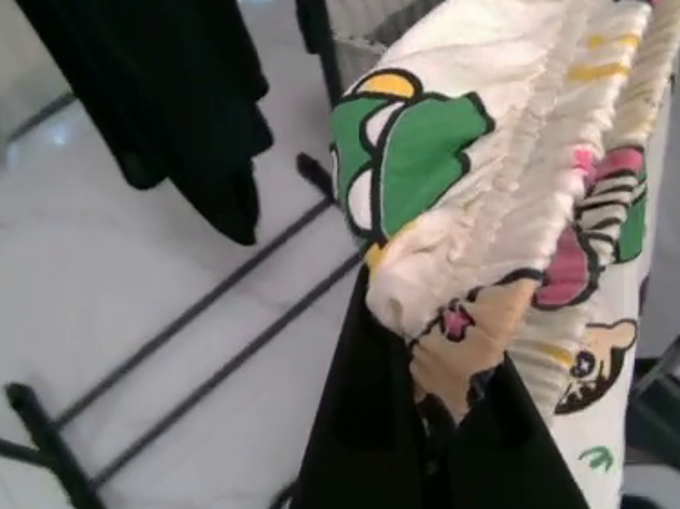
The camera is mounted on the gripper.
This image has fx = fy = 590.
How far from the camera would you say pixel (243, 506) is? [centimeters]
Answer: The depth is 95.9 cm.
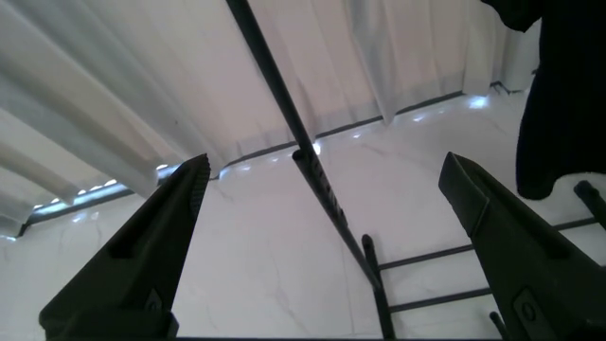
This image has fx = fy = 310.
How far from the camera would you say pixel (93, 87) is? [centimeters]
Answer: The depth is 111.4 cm.
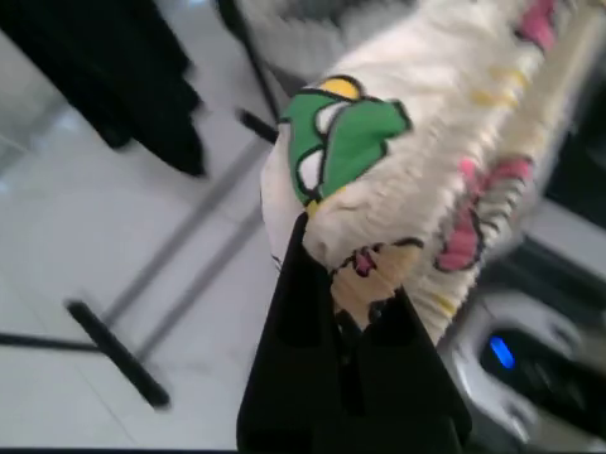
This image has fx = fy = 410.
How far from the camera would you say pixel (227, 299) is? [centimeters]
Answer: The depth is 104.5 cm.
